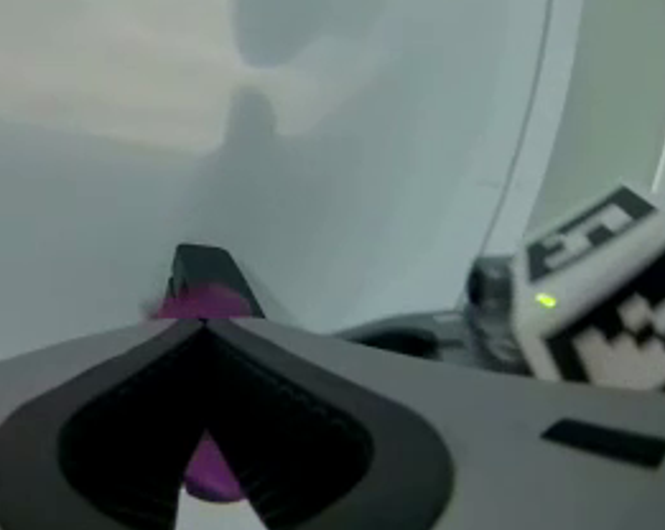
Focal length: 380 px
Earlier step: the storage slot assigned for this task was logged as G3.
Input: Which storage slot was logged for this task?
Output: Slot G3
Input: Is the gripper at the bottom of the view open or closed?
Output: The gripper looks closed, with its finger tips meeting.
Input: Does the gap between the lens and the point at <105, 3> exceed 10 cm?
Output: Yes.
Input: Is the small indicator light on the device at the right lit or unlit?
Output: It is lit.
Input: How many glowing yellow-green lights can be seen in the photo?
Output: There is one glowing yellow-green light.
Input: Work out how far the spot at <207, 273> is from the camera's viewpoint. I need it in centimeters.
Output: 27.8 cm.
